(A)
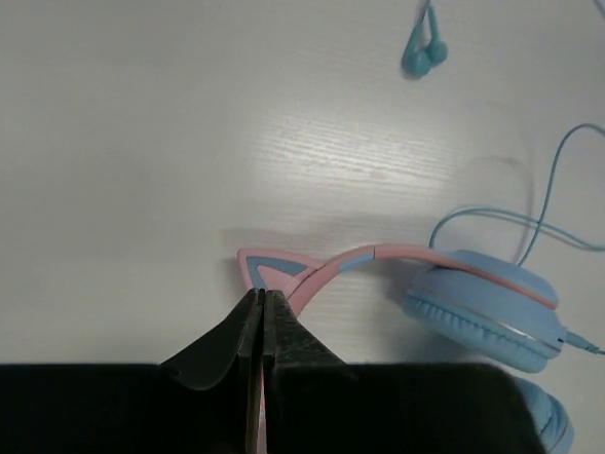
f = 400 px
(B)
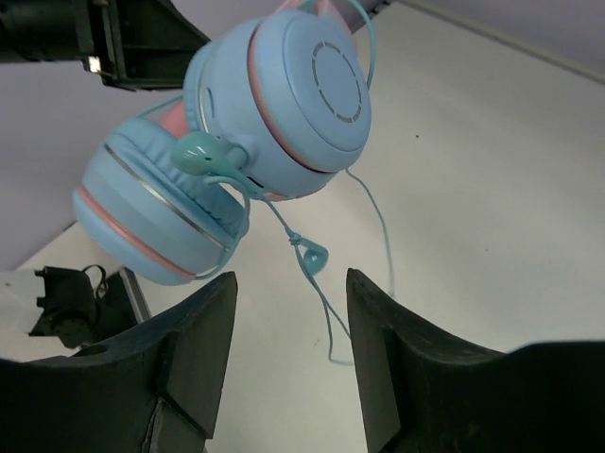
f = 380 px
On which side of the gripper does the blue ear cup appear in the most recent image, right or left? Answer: Left.
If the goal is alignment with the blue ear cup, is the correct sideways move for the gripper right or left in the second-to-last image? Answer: Right.
